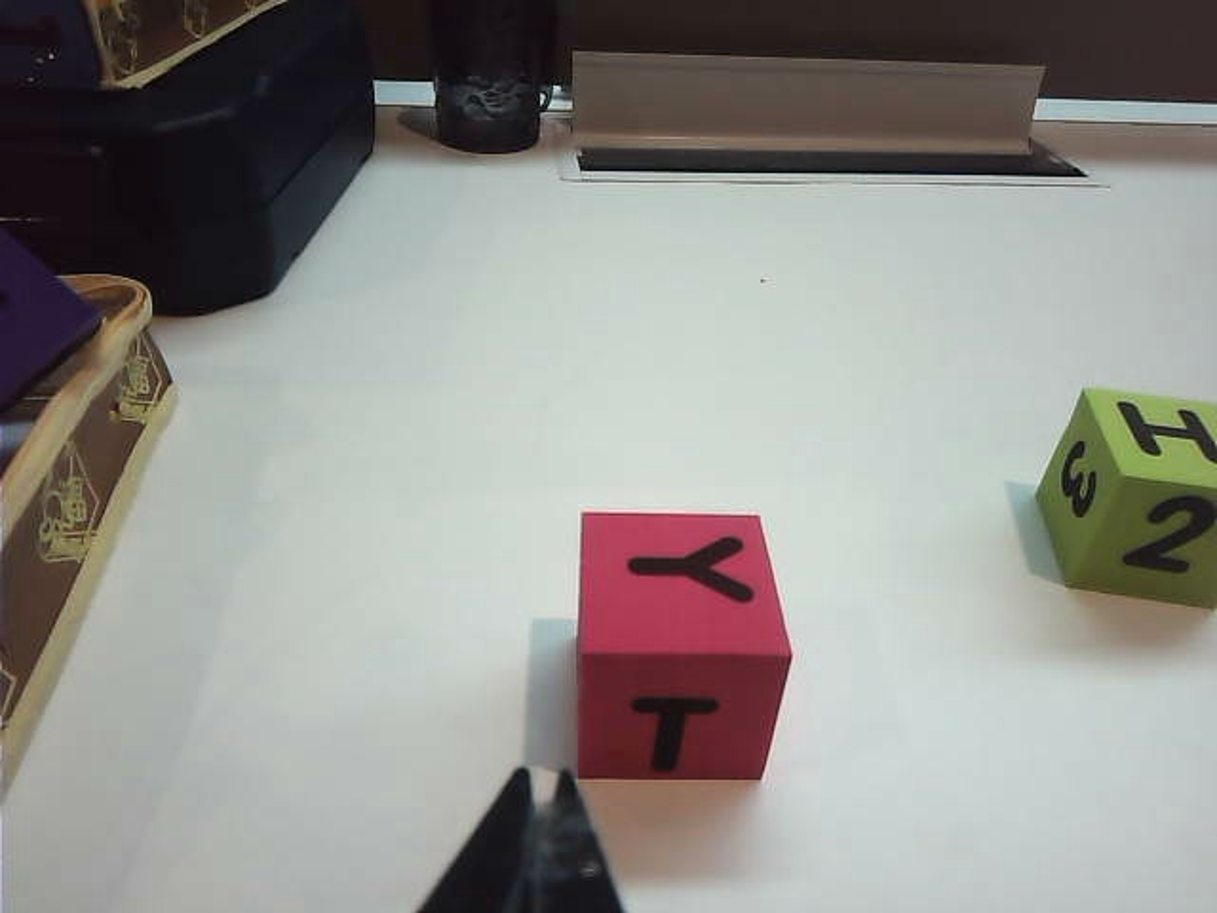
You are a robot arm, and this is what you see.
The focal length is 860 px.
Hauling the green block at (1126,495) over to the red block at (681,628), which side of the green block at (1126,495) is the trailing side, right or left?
right
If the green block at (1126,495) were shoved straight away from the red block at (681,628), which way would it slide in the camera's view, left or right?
right
